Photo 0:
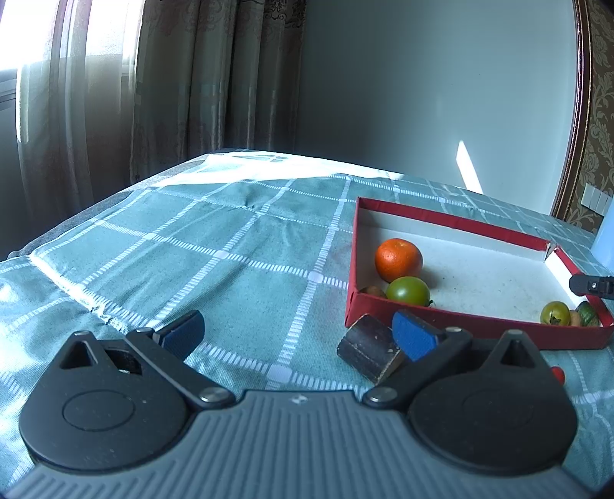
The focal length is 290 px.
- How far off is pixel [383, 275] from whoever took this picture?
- 23.9cm
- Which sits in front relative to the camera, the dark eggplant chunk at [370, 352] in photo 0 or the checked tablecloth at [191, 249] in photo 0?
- The dark eggplant chunk
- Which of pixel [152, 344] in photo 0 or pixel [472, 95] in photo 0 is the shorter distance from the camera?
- Pixel [152, 344] in photo 0
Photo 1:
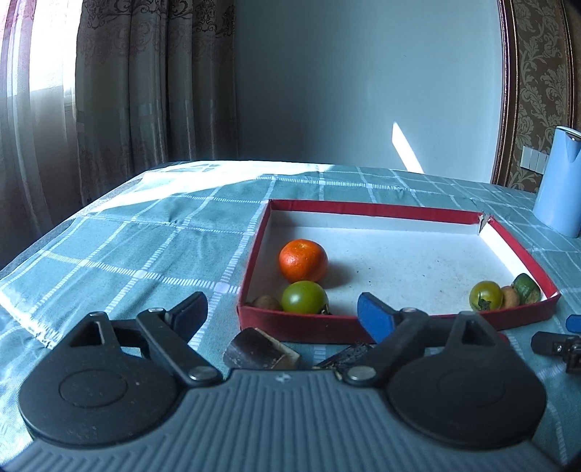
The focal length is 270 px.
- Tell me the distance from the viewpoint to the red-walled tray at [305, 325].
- 16.7cm
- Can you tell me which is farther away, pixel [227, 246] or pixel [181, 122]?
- Pixel [181, 122]
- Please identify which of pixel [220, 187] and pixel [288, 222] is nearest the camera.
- Pixel [288, 222]
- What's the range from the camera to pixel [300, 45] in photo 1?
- 100.9cm
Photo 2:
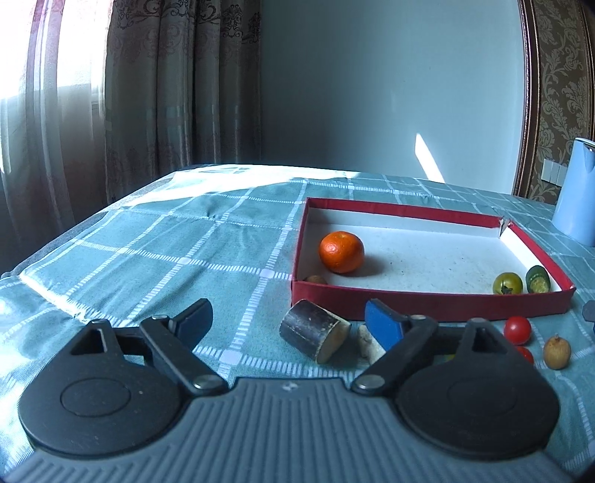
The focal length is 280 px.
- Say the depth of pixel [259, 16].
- 105.4cm
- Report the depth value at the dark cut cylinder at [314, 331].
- 16.0cm
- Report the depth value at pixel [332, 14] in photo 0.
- 98.7cm
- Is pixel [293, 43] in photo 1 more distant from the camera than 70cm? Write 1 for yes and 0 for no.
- 1
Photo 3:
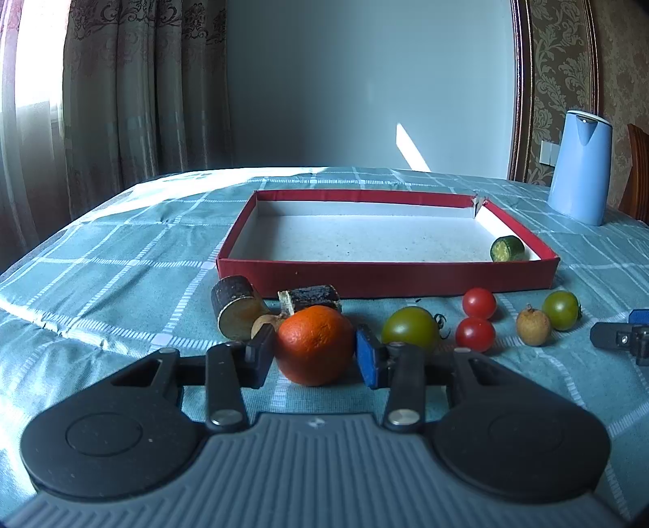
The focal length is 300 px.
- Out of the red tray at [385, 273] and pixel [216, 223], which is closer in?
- The red tray at [385, 273]
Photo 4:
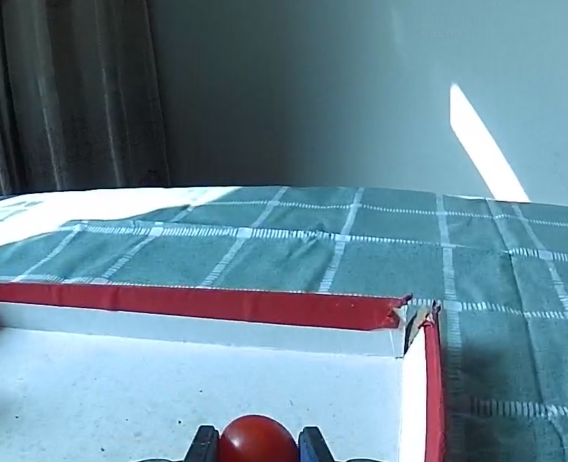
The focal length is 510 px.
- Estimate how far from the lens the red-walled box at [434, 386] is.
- 21.1cm
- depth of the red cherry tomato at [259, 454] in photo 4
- 11.8cm
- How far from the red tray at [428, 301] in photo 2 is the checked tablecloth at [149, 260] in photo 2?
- 26.9cm
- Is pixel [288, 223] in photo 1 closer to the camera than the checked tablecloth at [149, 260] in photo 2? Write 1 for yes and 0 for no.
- 0
